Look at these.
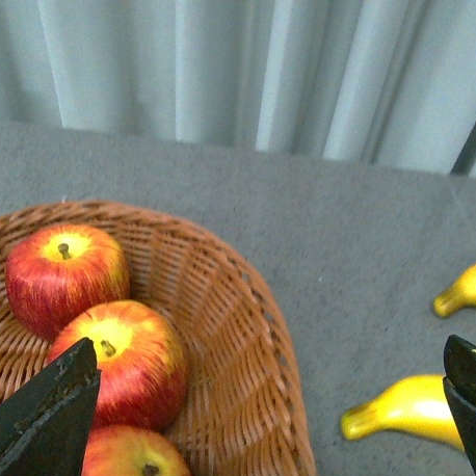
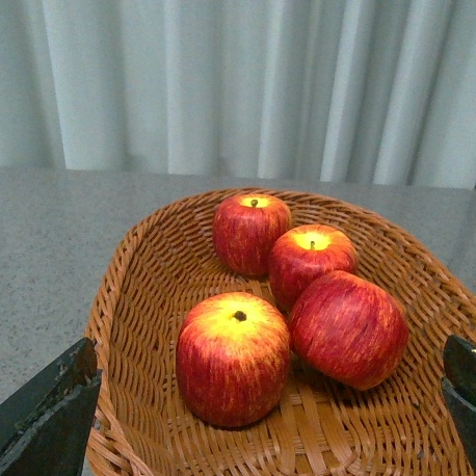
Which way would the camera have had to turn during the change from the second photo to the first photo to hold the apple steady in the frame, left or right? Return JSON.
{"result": "left"}
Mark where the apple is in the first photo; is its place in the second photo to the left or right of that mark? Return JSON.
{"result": "right"}
